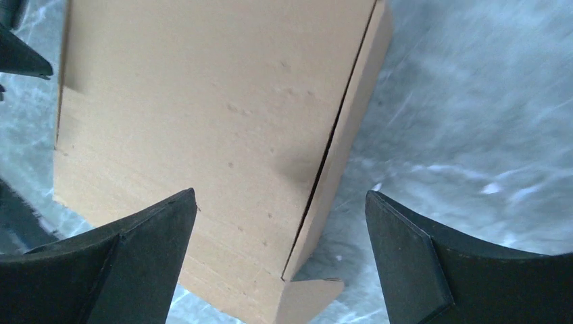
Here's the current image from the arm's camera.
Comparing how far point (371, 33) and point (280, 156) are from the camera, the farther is point (280, 156).
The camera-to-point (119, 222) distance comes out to 10.0 centimeters.
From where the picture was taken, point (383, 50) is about 19.7 centimeters away.
